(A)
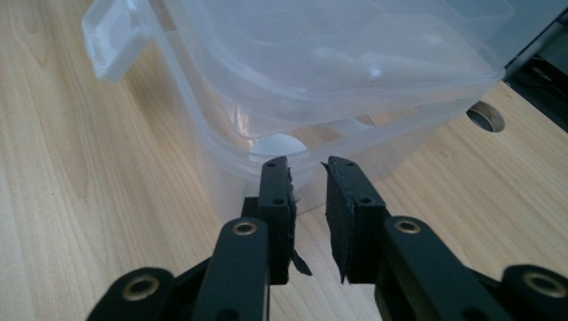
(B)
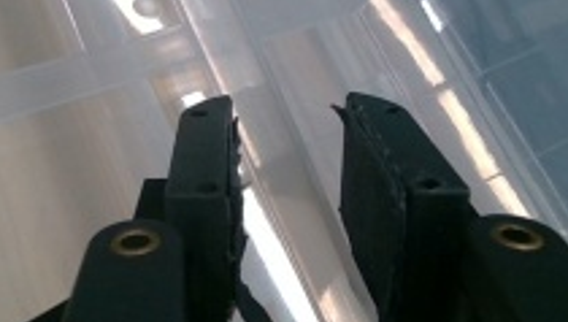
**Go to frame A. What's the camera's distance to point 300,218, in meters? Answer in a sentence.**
The distance from the camera to point 300,218 is 0.222 m.

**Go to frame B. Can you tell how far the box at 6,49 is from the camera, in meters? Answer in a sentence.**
The estimated depth of the box at 6,49 from the camera is 0.270 m.

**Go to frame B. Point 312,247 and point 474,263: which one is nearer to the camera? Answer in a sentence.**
Looking at point 312,247 and point 474,263, the camera sits closer to point 474,263.

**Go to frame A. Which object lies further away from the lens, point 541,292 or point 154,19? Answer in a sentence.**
Depth comparison of point 541,292 and point 154,19: the farther is point 154,19.

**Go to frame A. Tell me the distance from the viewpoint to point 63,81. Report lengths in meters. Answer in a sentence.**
Looking through the camera, point 63,81 is about 0.249 m away.

